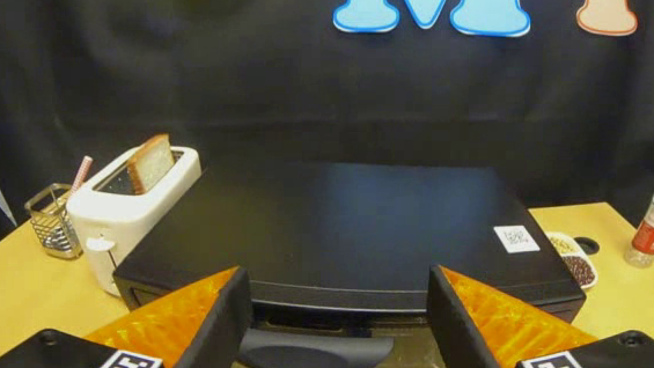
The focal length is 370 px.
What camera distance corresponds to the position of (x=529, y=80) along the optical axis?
0.58 meters

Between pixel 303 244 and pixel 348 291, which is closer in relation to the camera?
pixel 348 291

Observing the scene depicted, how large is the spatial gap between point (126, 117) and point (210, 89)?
185 mm

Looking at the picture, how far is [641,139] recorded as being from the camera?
0.62 meters

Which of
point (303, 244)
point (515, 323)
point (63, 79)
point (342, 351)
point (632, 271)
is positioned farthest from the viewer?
point (63, 79)

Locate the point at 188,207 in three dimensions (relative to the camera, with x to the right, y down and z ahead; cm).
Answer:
(-11.9, 2.7, 30.7)

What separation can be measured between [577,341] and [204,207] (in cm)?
29.1

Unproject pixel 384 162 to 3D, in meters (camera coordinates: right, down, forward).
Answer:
(0.102, -0.042, 0.654)

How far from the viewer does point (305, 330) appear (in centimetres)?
22.0

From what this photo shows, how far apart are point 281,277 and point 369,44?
1.540 feet

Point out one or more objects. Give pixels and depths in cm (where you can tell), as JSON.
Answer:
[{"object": "white toaster", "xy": [133, 200], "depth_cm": 35.7}, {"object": "black toaster oven", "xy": [340, 235], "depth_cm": 28.1}, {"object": "wire basket", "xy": [53, 220]}, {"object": "dark handle", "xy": [303, 355], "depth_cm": 18.1}]

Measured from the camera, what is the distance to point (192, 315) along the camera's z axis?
109 mm

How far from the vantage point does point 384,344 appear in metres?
0.19

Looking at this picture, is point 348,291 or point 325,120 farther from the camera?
point 325,120

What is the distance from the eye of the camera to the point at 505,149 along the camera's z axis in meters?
0.64

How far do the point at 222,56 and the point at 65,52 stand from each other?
0.35 meters

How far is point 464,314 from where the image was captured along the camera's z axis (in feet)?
0.35

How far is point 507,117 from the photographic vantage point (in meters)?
0.61
